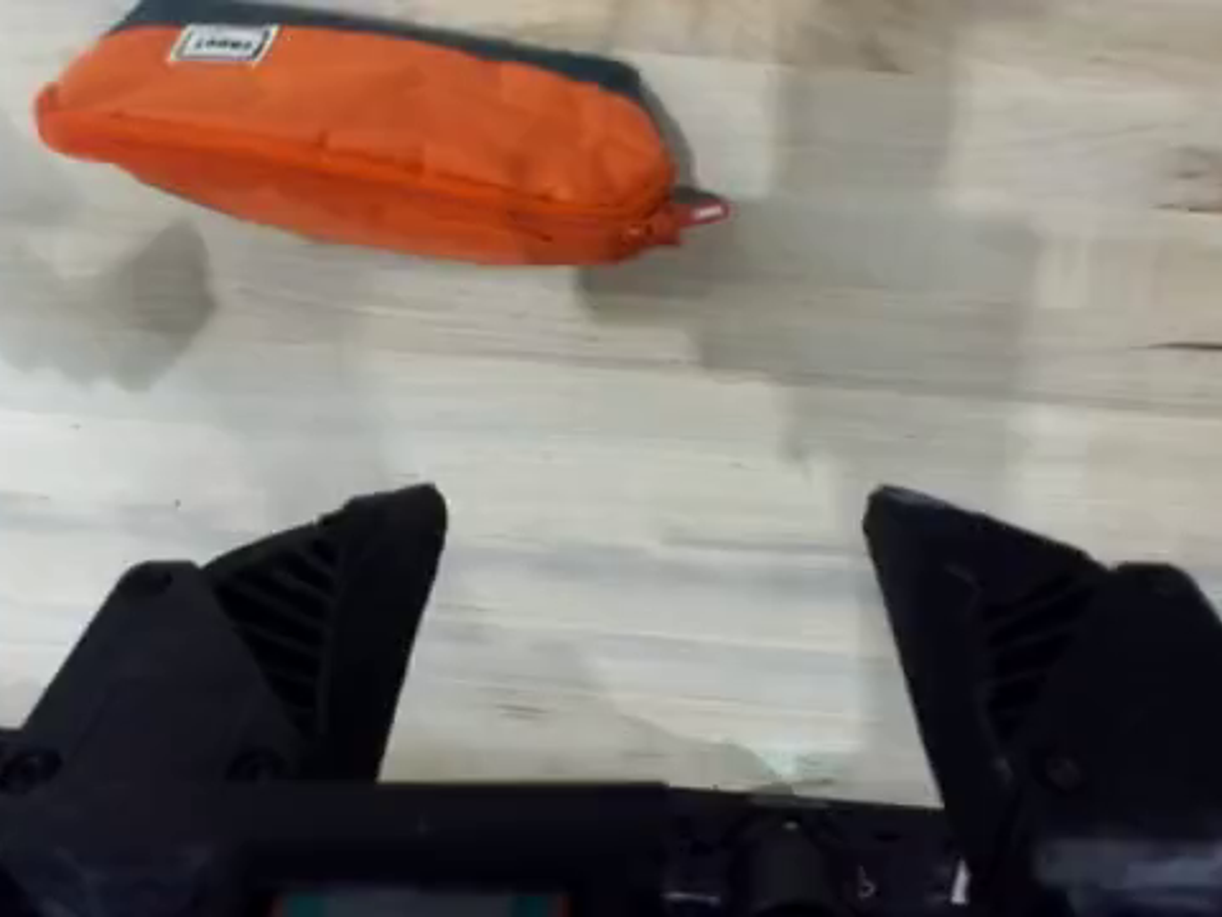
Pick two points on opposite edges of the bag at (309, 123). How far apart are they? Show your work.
Physical span ≈ 22.2 cm
Edges: (52, 86), (677, 176)
Apparent span = √((677 − 52)² + (176 − 86)²) = 631 px
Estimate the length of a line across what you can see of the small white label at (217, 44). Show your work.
Physical span ≈ 3.6 cm
Edges: (176, 44), (271, 44)
Apparent span = 271 − 176 = 95 px
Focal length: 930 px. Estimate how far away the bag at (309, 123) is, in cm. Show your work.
Distance = focal length × physical span / apparent span = 930 × 22.2 / 631 = 32.7 cm
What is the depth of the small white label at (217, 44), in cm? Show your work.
Distance = focal length × physical span / apparent span = 930 × 3.6 / 95 = 35.2 cm
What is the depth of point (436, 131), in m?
0.320
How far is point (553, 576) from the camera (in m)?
0.481
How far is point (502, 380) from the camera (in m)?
0.440
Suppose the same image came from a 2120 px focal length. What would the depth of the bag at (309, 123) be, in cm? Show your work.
Distance = focal length × physical span / apparent span = 2120 × 22.2 / 631 = 74.6 cm
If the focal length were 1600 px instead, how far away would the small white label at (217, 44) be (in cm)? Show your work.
Distance = focal length × physical span / apparent span = 1600 × 3.6 / 95 = 60.6 cm
